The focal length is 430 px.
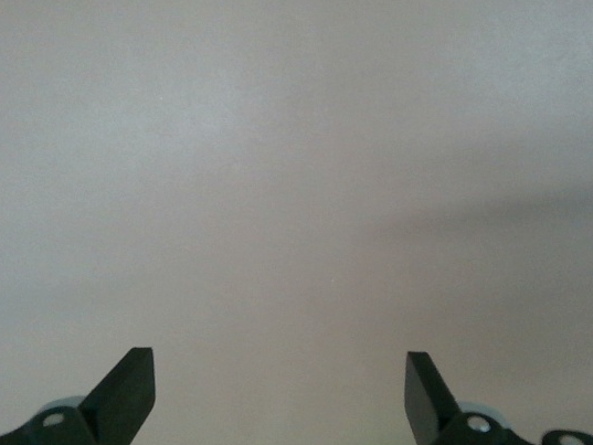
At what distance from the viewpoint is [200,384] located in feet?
2.19

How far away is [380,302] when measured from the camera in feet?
2.04

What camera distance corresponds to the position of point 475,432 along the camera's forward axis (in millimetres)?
102

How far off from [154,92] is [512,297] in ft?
1.90

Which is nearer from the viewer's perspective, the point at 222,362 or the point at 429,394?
the point at 429,394

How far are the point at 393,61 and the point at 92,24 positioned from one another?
40.4 centimetres

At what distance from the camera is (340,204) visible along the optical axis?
0.60 meters

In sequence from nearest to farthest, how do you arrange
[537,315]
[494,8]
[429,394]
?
[429,394]
[494,8]
[537,315]

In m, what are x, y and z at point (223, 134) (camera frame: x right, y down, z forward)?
(-0.100, -0.121, 0.587)

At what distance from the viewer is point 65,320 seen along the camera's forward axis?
2.172 ft

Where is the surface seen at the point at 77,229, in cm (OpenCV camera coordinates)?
(-31.9, 0.9, 63.1)

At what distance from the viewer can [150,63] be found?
574 mm

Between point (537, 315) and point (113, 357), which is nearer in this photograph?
point (537, 315)

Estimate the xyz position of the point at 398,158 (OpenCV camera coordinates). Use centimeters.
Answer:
(13.8, -8.7, 57.7)

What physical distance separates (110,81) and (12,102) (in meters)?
0.15

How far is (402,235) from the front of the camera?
1.964 feet

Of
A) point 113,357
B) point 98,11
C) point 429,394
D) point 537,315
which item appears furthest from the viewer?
point 113,357

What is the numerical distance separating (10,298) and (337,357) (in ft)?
1.66

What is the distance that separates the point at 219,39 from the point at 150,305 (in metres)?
0.39

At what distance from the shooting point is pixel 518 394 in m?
0.64

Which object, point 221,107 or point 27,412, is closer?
point 221,107

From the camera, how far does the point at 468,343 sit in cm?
62.4
